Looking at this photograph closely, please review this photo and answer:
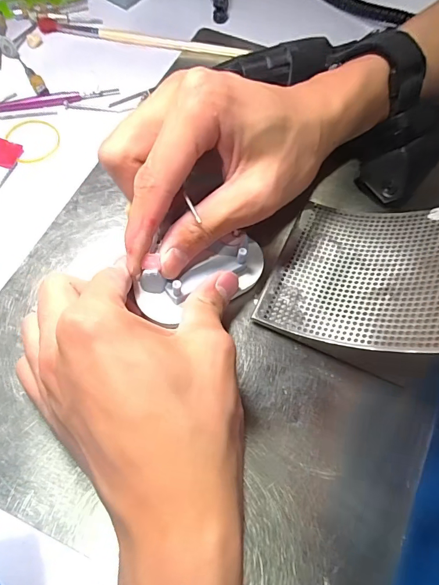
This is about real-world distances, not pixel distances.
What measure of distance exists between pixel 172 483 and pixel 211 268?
0.13m

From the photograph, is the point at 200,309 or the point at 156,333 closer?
the point at 156,333

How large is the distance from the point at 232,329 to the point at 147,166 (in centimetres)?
10.0

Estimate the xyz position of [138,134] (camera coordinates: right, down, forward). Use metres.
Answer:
(-0.039, -0.074, 0.191)

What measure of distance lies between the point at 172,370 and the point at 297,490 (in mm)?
102

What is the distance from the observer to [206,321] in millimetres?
182

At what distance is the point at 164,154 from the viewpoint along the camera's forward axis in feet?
0.61

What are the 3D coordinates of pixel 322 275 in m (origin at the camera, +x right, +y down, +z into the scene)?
(0.062, -0.007, 0.232)

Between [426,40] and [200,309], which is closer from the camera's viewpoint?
[200,309]

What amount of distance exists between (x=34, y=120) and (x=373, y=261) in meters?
0.27

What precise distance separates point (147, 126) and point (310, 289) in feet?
0.41

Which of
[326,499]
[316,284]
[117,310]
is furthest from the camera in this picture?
[316,284]

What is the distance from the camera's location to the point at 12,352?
0.681 feet

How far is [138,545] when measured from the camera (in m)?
0.12

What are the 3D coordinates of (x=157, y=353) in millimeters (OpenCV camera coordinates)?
(-25, 25, 145)

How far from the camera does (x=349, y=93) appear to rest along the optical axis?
0.23 meters

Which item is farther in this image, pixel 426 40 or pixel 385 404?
pixel 426 40

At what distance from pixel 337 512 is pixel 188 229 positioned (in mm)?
164

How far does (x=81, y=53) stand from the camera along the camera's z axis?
35.9 centimetres

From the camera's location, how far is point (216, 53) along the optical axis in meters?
0.34

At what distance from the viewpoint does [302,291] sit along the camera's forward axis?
227mm

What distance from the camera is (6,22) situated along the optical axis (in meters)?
0.36

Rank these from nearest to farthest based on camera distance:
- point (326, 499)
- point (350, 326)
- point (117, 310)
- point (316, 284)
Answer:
1. point (117, 310)
2. point (326, 499)
3. point (350, 326)
4. point (316, 284)
